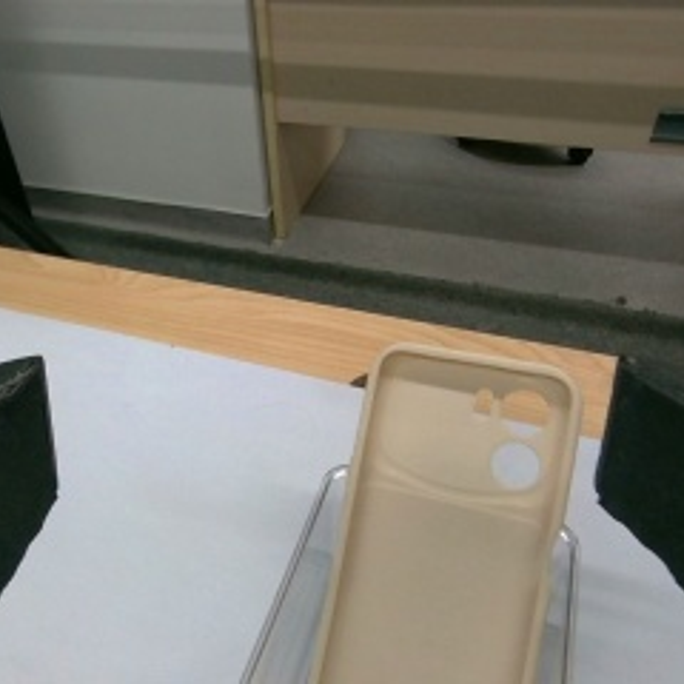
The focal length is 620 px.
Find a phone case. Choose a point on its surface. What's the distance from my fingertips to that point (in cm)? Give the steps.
Where the fingertips would meet: at (320, 377), depth ≈ 11.2 cm
Phone case: at (468, 434), depth ≈ 24.7 cm
Ahead = object depth - fingertip depth = 24.7 - 11.2 = 13.5 cm
Right of the fingertips ≈ 7.0 cm
Down from the fingertips ≈ 3.1 cm
Distance = √(ahead² + right² + down²) = √(13.5² + 7.0² + 3.1²) = 15.5 cm
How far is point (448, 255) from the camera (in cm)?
157.9
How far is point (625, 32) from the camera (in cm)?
108.5
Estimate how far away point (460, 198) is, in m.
1.778
